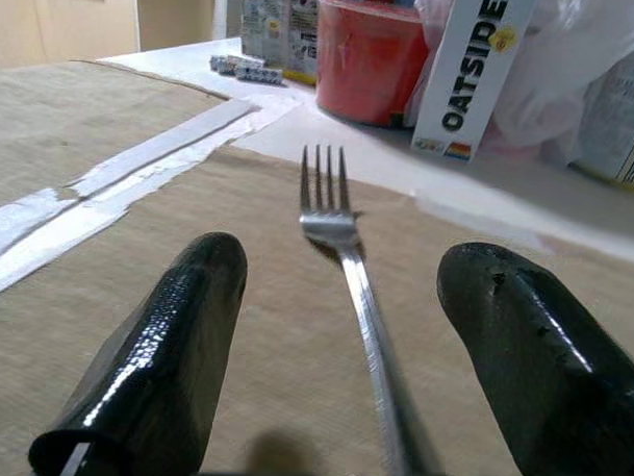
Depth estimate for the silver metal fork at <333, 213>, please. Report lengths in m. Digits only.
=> 0.21
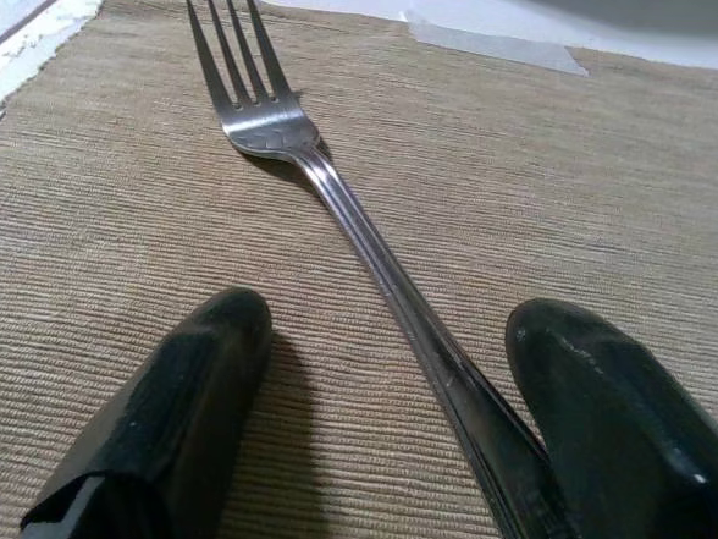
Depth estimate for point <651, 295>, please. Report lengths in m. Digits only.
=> 0.12
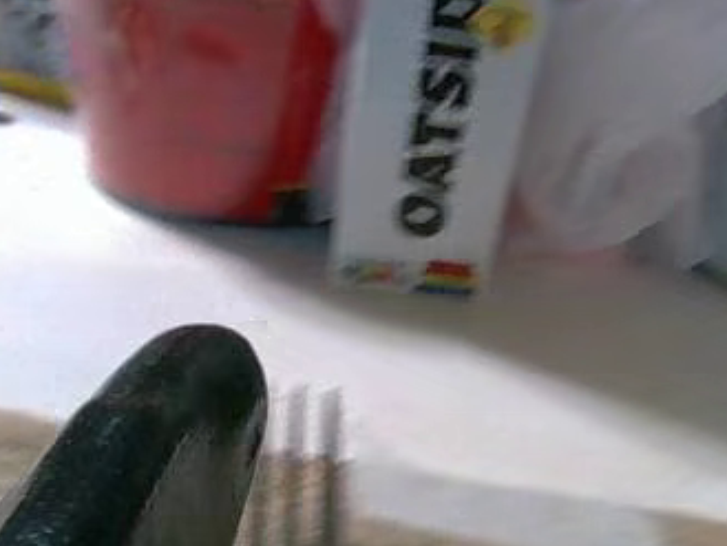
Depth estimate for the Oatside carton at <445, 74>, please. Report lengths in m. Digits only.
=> 0.23
